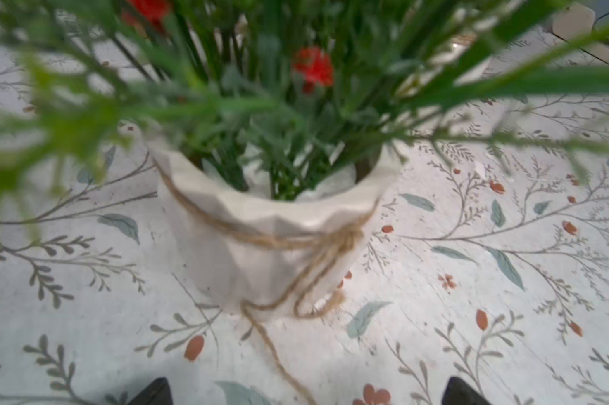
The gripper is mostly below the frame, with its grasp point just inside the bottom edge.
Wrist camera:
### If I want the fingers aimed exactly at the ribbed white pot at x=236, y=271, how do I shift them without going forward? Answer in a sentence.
To aim the arm at the ribbed white pot, jog it 2.3cm left and 3.6cm up.

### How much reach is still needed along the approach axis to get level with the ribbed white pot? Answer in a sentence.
The approach-axis offset between the TCP and the ribbed white pot is 1.4cm.

